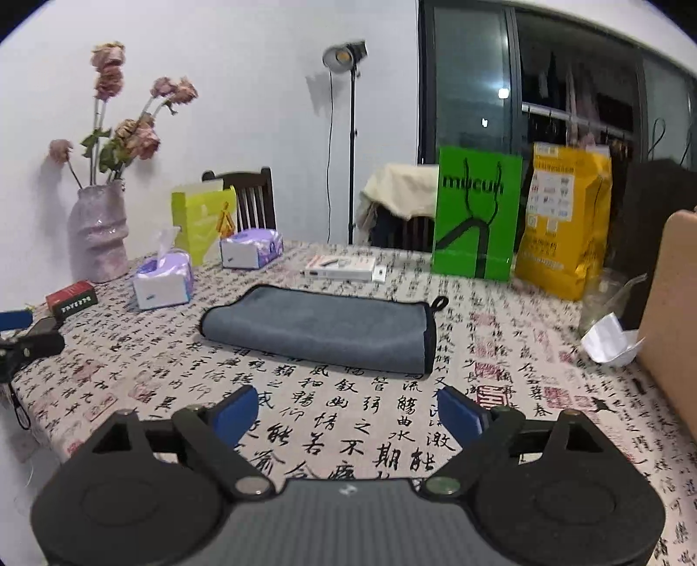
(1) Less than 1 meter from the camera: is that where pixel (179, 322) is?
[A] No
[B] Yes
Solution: B
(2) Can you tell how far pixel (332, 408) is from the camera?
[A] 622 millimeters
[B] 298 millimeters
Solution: B
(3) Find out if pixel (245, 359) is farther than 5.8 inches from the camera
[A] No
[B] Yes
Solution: B
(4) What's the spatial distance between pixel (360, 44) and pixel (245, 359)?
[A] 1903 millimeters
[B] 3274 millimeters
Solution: A
